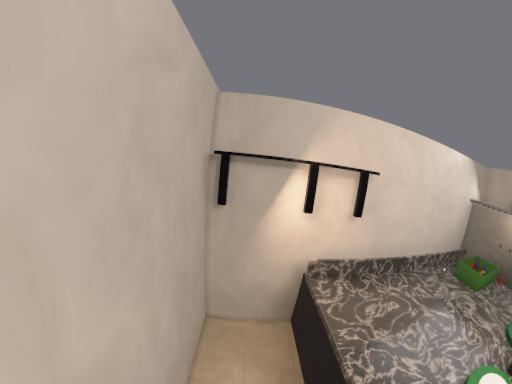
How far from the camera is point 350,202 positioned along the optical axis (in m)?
1.873

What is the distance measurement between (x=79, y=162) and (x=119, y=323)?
54.7 cm

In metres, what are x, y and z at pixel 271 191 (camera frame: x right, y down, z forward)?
(0.145, -0.005, 1.842)

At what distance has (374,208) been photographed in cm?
189.0

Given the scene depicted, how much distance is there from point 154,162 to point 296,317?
2104mm

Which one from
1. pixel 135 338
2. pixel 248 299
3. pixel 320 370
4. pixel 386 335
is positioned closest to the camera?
pixel 135 338

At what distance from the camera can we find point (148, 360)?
59.7 centimetres

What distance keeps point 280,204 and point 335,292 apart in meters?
0.976

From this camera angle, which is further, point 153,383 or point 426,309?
point 426,309

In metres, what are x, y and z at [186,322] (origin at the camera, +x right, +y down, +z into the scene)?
(-0.564, 1.059, 1.287)

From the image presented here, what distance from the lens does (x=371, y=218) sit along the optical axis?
1.910 metres

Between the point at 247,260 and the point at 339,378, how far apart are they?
4.690 feet

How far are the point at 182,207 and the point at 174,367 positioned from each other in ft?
3.826

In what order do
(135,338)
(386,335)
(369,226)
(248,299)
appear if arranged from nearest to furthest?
(135,338) → (386,335) → (369,226) → (248,299)

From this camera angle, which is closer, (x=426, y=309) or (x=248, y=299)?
(x=426, y=309)

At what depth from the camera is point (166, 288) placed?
36.59 inches

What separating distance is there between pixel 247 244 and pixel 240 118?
48.14 inches

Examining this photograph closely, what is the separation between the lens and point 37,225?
0.208 meters

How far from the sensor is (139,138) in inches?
23.49

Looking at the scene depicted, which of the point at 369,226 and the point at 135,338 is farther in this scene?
the point at 369,226

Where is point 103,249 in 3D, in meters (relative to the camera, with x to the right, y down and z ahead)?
(-0.445, 0.168, 0.437)

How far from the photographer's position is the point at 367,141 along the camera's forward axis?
1766 millimetres

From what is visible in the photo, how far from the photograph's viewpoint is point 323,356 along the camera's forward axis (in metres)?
1.045
